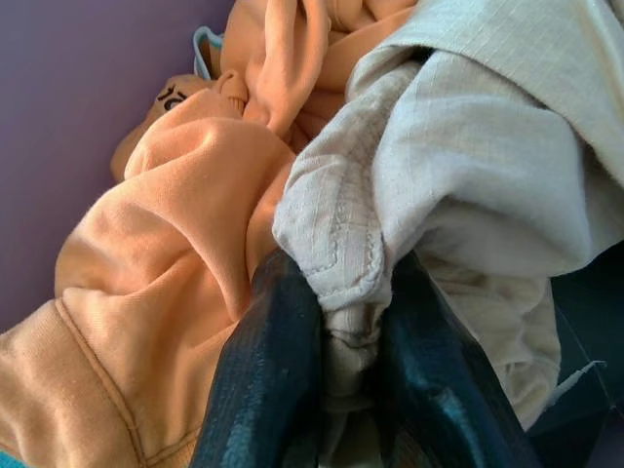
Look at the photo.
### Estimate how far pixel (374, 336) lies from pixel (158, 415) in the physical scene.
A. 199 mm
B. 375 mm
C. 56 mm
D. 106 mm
C.

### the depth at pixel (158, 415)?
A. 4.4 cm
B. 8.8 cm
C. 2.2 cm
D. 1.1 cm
B.

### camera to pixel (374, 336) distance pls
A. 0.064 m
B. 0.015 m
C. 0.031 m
A.

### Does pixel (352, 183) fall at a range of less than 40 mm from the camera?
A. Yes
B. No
B.

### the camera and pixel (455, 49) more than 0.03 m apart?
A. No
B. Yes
B.

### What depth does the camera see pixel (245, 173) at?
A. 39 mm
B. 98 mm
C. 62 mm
B.

